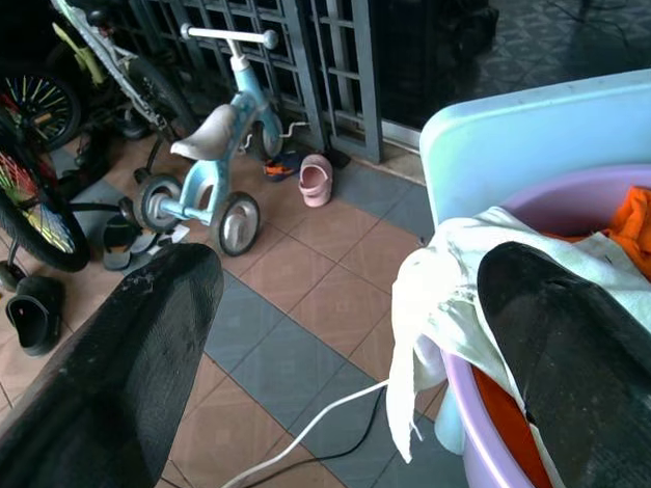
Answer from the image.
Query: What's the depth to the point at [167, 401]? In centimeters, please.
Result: 7.2 centimeters.
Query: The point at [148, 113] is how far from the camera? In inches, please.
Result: 51.1 inches.
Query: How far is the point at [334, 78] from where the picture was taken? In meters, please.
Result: 1.179 meters.
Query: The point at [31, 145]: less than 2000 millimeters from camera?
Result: Yes.
